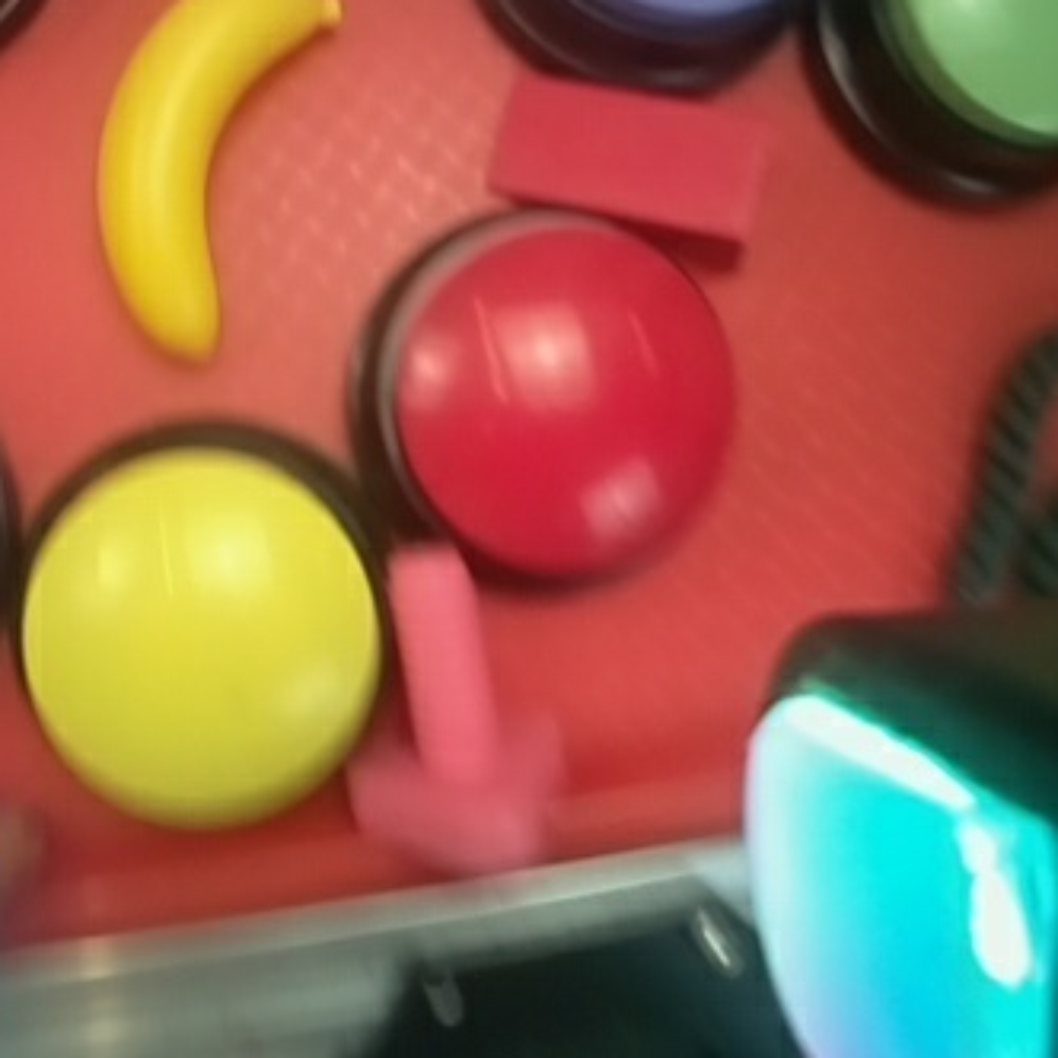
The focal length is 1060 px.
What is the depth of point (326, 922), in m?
0.231
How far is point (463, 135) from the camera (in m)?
0.251
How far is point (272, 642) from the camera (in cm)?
20.8
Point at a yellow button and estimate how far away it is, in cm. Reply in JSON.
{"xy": [202, 626], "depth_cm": 20.7}
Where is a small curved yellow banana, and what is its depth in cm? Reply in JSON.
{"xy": [243, 14], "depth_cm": 23.2}
